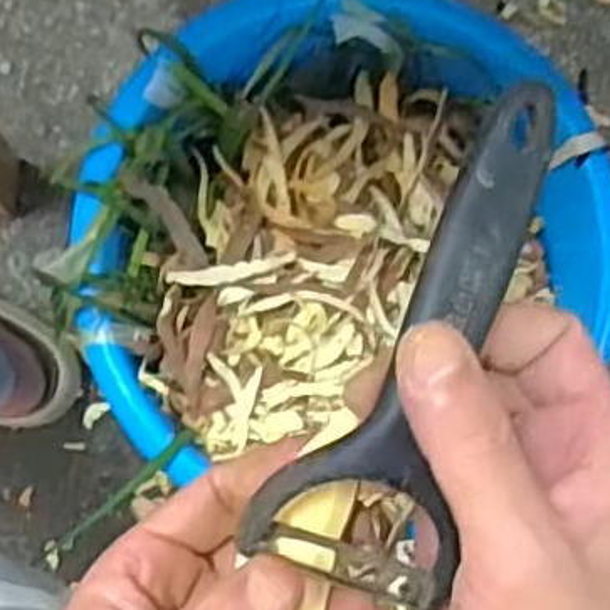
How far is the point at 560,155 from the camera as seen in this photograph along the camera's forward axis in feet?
2.148

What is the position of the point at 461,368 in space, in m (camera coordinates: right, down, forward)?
(0.039, 0.016, 0.245)

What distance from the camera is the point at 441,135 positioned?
724 mm

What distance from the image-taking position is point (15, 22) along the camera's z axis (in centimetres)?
96.3

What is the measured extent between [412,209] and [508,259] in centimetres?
44.9

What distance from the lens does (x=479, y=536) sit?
23.4 cm

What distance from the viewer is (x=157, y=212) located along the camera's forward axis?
657 mm

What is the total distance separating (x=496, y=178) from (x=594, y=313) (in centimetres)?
40.8

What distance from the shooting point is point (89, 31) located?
0.964m

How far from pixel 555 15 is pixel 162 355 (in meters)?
0.576

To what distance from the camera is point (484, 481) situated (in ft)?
0.767

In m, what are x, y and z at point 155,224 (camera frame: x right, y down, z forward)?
(-0.095, -0.049, 0.653)

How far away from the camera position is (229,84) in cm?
67.9

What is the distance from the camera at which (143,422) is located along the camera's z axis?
0.605m

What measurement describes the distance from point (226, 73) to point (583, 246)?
0.259 m

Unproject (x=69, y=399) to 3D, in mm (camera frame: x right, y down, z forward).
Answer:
(-206, 84, 882)
